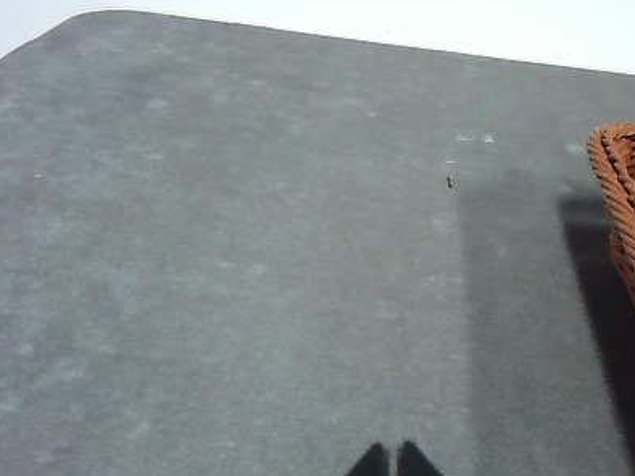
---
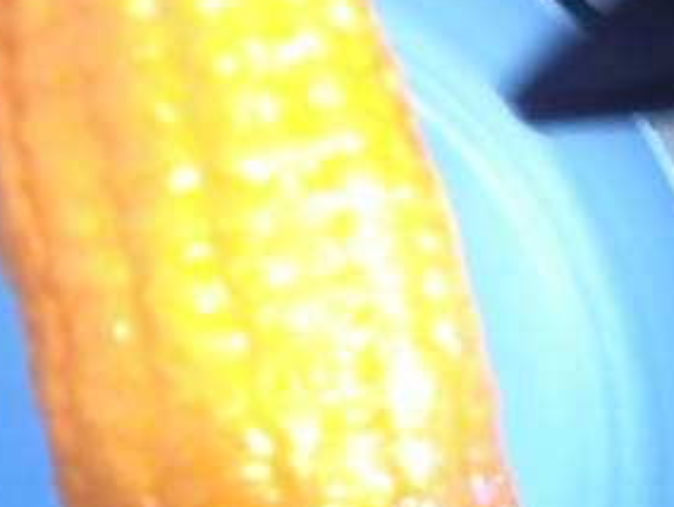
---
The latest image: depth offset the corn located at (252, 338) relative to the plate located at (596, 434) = -0.228 meters
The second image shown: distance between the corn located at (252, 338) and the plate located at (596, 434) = 0.247 meters
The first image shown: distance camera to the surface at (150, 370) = 0.310 meters
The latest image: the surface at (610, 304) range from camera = 0.335 meters
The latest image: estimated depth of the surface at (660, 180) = 0.356 meters
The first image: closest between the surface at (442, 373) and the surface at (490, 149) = the surface at (442, 373)
